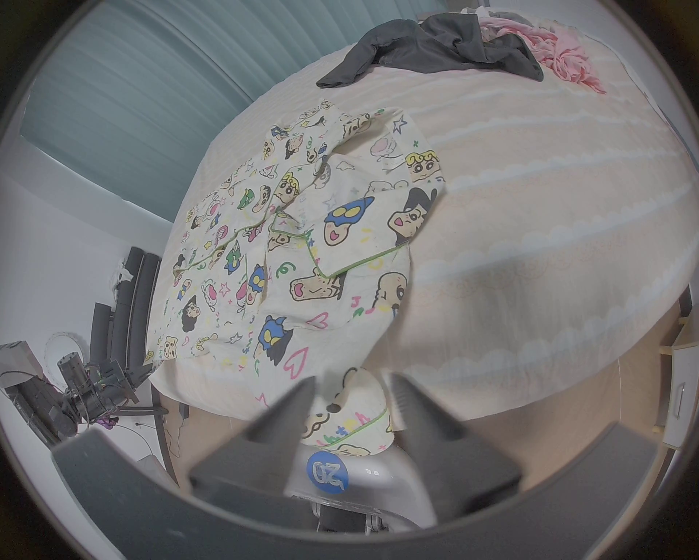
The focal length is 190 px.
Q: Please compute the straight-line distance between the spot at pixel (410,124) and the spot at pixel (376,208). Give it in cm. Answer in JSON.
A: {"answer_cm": 13.1}
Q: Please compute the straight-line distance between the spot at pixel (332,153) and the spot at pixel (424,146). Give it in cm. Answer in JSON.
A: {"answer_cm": 11.9}
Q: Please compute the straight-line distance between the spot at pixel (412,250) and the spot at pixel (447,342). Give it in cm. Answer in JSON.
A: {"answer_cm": 7.8}
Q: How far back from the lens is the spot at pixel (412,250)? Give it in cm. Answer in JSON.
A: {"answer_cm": 15.3}
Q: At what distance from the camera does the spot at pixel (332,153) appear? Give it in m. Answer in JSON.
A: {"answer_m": 0.221}
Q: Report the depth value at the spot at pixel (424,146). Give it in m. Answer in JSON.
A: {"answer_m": 0.163}
